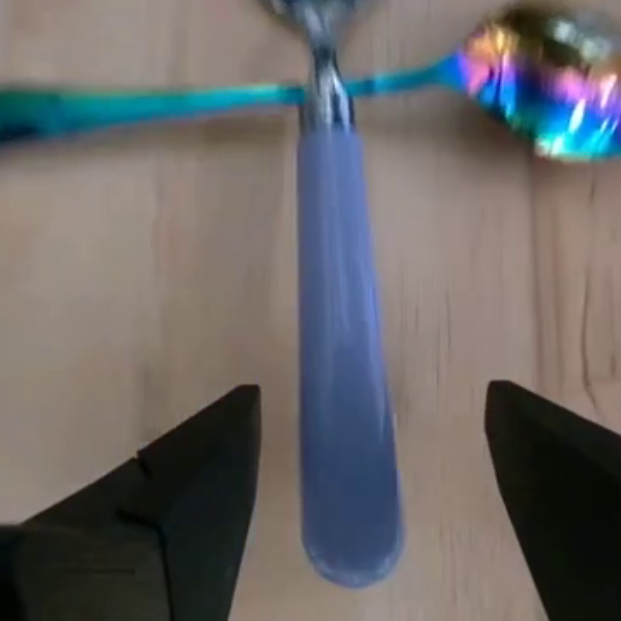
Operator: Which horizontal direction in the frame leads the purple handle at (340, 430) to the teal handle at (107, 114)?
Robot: left
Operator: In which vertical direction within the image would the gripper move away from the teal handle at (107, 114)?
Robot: down
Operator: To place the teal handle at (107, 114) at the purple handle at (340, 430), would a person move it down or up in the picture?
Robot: down
